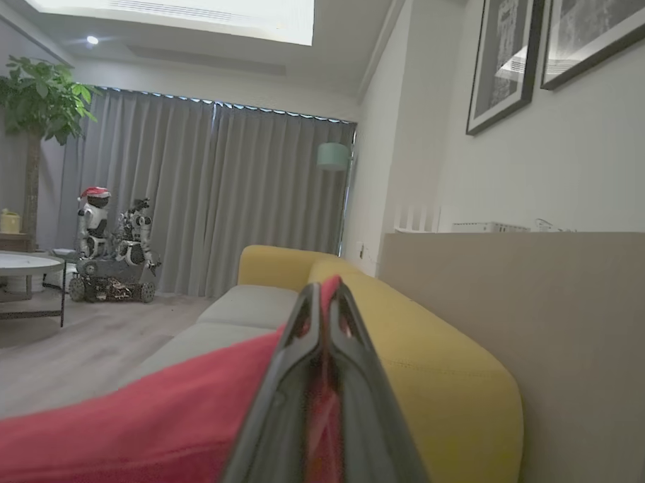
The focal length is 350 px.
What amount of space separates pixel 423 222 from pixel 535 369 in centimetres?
131.1

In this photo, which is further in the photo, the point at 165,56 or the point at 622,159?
the point at 165,56

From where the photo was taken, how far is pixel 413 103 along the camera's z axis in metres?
1.878

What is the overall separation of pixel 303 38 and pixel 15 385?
9.751ft

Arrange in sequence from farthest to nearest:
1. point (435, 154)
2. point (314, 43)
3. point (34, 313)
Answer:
point (314, 43)
point (34, 313)
point (435, 154)

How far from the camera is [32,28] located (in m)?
3.058

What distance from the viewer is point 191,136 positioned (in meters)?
3.742

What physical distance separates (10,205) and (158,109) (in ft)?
5.362

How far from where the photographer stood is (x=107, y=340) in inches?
83.56

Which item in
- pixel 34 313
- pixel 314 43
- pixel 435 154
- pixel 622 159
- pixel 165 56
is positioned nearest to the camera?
pixel 622 159

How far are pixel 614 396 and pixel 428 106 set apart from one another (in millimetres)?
1727

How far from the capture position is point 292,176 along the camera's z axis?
3802mm

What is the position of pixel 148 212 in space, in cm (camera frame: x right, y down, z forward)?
(-176.4, -28.8, 356.2)

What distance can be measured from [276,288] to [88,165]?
253.3cm

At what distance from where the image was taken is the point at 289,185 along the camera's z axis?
3799mm

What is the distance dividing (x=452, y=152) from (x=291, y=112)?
2393 millimetres

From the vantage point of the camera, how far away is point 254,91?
147.11 inches

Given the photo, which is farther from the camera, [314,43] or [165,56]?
[165,56]

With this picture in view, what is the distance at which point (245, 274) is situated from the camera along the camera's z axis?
294.1 cm

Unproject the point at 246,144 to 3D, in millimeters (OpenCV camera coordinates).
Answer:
(-807, -1026, 3782)

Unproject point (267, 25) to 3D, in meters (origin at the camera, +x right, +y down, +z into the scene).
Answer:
(-0.442, -1.740, 2.916)

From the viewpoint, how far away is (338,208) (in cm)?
381.7

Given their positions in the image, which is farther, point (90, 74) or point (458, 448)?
point (90, 74)
